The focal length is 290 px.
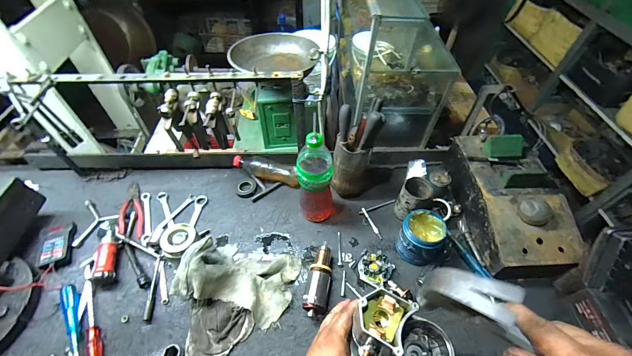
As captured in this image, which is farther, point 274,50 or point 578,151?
point 578,151

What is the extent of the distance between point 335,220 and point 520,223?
41.4 cm

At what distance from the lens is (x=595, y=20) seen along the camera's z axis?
1.271 meters

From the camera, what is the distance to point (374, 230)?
72.4cm

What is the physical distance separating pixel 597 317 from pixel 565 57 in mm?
1479

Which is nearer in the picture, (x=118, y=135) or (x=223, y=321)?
(x=223, y=321)

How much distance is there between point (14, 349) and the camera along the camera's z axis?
0.562m

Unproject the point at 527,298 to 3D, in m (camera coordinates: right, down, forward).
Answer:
(0.453, 0.258, 0.621)

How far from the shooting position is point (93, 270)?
2.073 feet

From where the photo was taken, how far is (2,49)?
0.714 metres

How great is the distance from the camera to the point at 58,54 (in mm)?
848

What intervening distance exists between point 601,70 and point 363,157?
1416mm

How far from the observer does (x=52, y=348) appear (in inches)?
23.07

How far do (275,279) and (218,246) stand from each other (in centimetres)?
17.5

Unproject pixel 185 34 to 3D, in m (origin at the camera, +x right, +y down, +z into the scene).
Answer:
(-1.097, -1.203, 2.441)

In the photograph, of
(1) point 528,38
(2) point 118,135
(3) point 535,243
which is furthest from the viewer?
(1) point 528,38

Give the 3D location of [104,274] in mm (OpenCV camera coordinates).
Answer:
(-462, 210, 634)

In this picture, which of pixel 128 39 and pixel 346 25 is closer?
pixel 346 25

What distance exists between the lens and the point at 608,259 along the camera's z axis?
1.370 ft

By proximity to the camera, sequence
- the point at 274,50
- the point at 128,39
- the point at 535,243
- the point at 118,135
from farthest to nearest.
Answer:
the point at 128,39 > the point at 118,135 > the point at 274,50 > the point at 535,243

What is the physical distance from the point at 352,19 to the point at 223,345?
1.260m

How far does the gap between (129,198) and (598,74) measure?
195.3 centimetres

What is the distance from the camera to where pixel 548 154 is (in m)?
1.549
